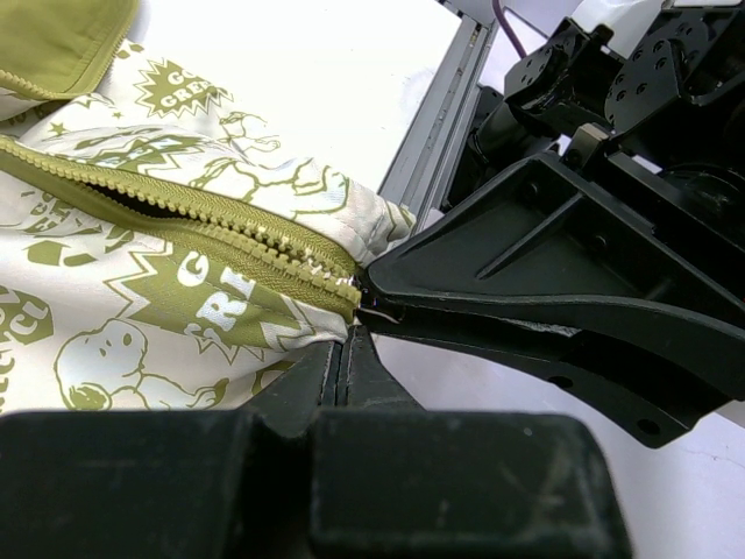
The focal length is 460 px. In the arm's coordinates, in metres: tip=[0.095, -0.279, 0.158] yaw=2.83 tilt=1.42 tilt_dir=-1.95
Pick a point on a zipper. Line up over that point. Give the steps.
Zipper: pixel (293, 261)
Going straight down, the gripper lands at: (347, 335)
Offset right in the picture ≈ -0.025 m
Offset up in the picture ≈ 0.010 m
Picture right, in the arm's axes = (cos(yaw), sin(yaw)) = (cos(2.83), sin(2.83)) = (-0.952, 0.307)
Picture up, in the arm's axes = (-sin(yaw), cos(yaw)) = (-0.307, -0.952)
Move = offset right * picture right + offset up * picture up = -0.025 * (-0.952, 0.307) + 0.010 * (-0.307, -0.952) = (0.021, -0.017) m
Goal = tip + move = (0.095, -0.279) + (0.021, -0.017) = (0.116, -0.296) m
Distance to move = sqrt(0.021^2 + (-0.017)^2) = 0.027 m
Already lined up (within 0.02 m)? 0.027 >= 0.02, so no
